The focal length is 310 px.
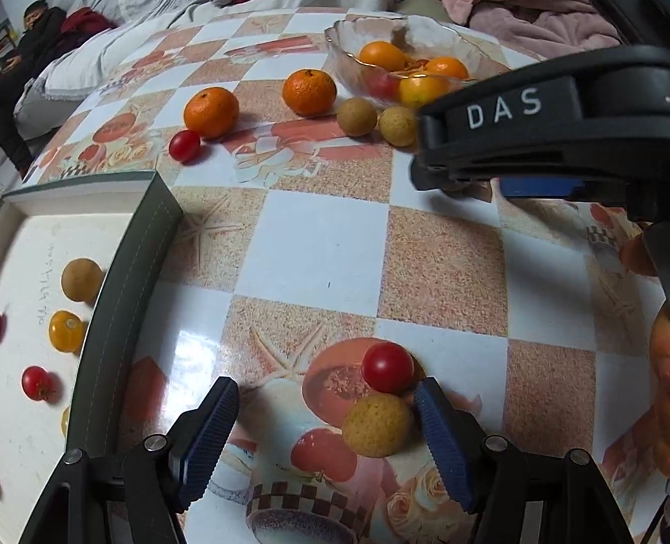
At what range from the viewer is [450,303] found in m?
0.136

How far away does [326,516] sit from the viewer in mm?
95

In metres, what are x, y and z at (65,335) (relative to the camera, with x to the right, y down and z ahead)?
(-0.134, 0.028, 0.107)

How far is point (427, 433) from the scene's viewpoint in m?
0.097

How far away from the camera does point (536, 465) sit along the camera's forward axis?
0.060m

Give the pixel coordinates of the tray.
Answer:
(123,298)

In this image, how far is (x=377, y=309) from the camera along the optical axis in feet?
0.444

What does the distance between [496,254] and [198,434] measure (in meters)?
0.157

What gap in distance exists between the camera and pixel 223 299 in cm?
13.7

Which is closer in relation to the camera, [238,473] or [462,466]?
[462,466]

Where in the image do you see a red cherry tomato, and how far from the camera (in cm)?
[388, 367], 10.8 cm

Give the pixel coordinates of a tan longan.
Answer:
(376, 424)

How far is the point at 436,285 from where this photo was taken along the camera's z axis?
0.461 ft

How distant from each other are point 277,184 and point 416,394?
130mm

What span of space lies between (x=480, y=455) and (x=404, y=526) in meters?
0.062

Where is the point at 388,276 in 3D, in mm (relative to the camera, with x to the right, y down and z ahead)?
(25, 2, 142)

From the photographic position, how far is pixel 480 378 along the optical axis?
12.1 centimetres

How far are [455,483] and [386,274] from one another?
96 millimetres

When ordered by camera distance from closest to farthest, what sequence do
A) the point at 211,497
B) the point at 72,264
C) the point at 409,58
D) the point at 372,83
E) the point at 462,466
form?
1. the point at 462,466
2. the point at 211,497
3. the point at 72,264
4. the point at 372,83
5. the point at 409,58

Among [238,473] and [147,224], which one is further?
[147,224]
